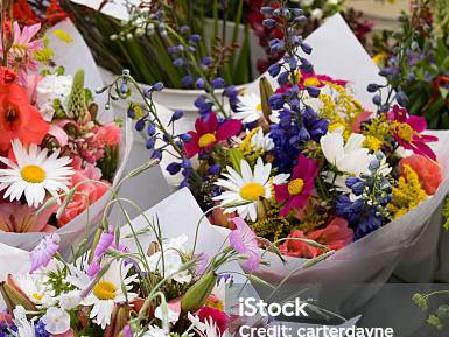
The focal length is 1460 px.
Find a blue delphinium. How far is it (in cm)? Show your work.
Position in the image: (290, 92)
Edge pixels: (287, 8), (290, 171)
Size in pixels = sqrt((290 - 287)^2 + (171 - 8)^2) = 163 px
Real size: about 17.4 cm
Depth = focal length * real size / size in pixels = 1460 * 17.4 / 163 = 155.9 cm
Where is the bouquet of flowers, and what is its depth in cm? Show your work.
Position in the image: (309, 163)
Edge pixels: (113, 93), (442, 195)
Size in pixels = sqrt((442 - 113)^2 + (195 - 93)^2) = 344 px
Real size: about 37.1 cm
Depth = focal length * real size / size in pixels = 1460 * 37.1 / 344 = 157.5 cm
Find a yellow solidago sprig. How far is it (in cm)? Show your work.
Position in the image: (406, 192)
Edge pixels: (398, 217), (413, 169)
Size in pixels = sqrt((413 - 398)^2 + (217 - 169)^2) = 50 px
Real size: about 5.4 cm
Depth = focal length * real size / size in pixels = 1460 * 5.4 / 50 = 157.7 cm
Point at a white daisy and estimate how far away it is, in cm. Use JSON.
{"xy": [33, 174], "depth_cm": 154.7}
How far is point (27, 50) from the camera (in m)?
1.614
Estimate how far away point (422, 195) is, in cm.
156.9
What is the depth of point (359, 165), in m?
1.538
